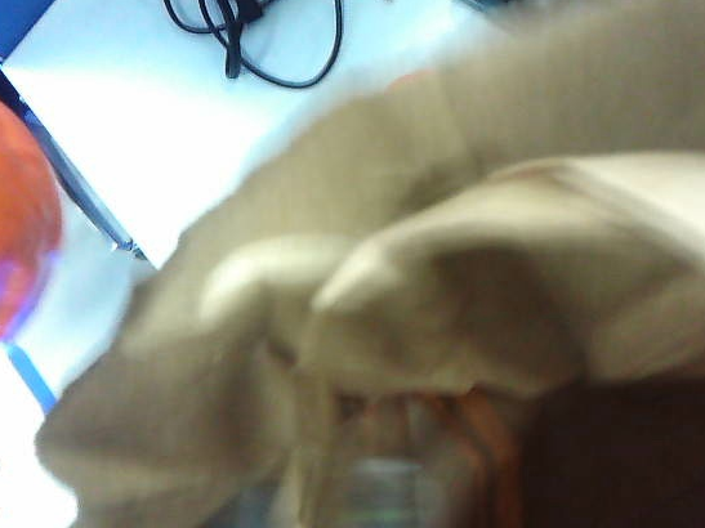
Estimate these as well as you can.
Find the depth of the point at 45,175. I need it in millimetres. 138 mm
Need depth of the point at 18,526 from the camera. I need it in millimetres. 436 mm
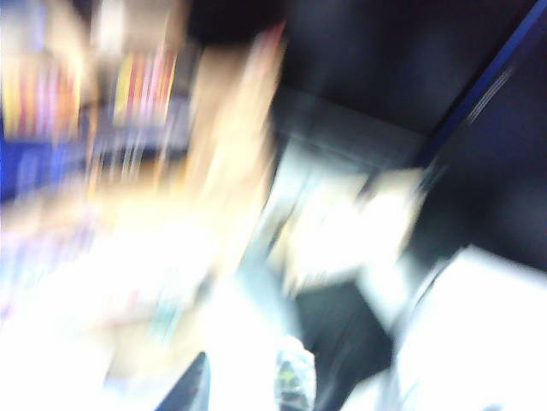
Find the depth of the point at 413,126. I need it in millimetres. 589 mm
Need depth of the point at 383,133 from the camera. I need it in millimetres. 613 mm
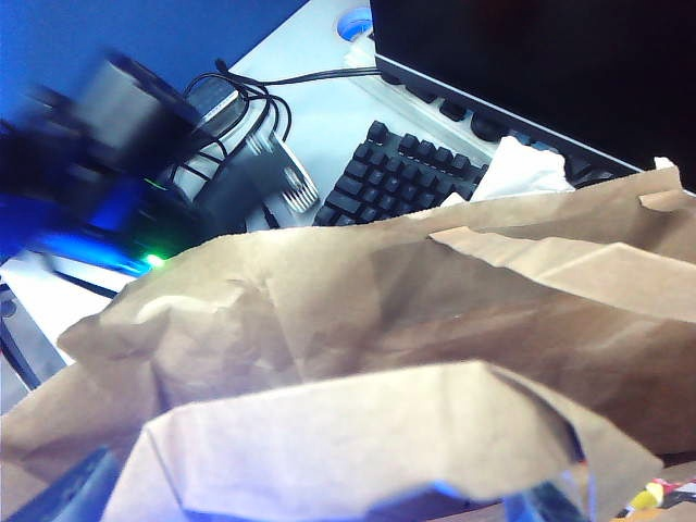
Find the depth of the point at 429,464. I need it in millimetres. 85 mm
Need depth of the point at 665,70 from the camera. I need it in millimetres. 287 mm
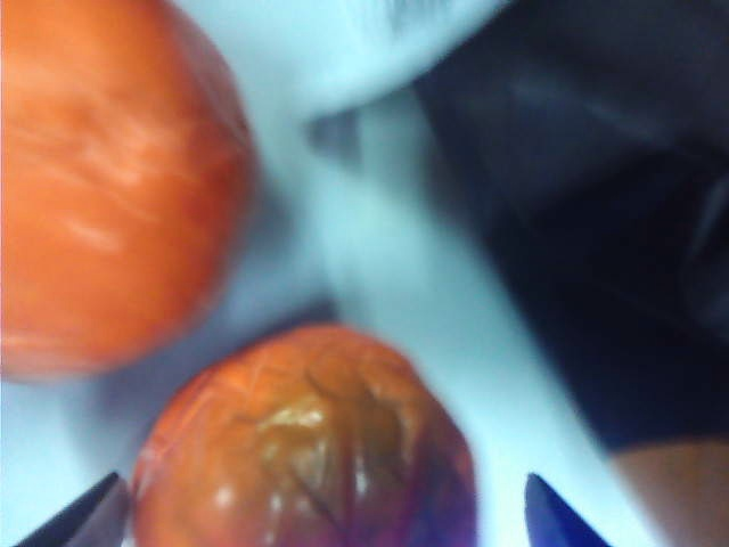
Find the depth of the point at 478,177. I need it in millimetres. 178 mm
Need depth of the point at 58,349 from the camera. I need it in millimetres. 84 mm
